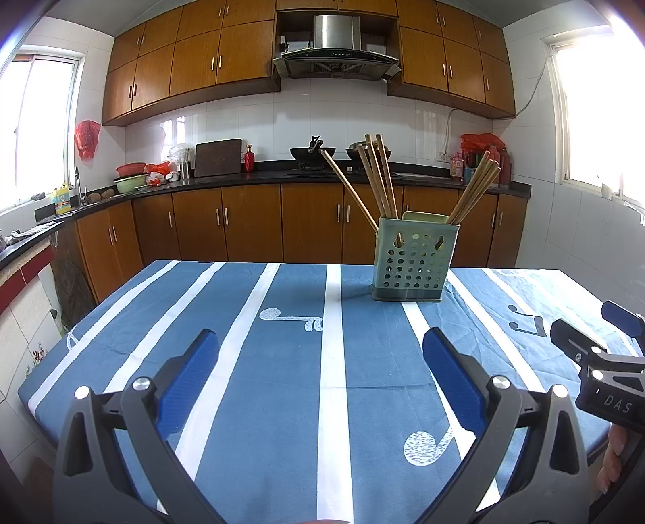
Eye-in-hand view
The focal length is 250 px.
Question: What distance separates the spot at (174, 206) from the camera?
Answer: Approx. 1403 mm

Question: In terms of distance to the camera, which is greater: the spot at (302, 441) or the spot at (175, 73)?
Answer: The spot at (175, 73)

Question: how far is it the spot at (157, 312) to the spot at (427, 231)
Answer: Approx. 459 mm

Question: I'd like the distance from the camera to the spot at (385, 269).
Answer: Approx. 388 mm

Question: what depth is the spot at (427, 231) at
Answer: Approx. 351 mm

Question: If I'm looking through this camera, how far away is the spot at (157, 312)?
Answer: Approx. 347 mm

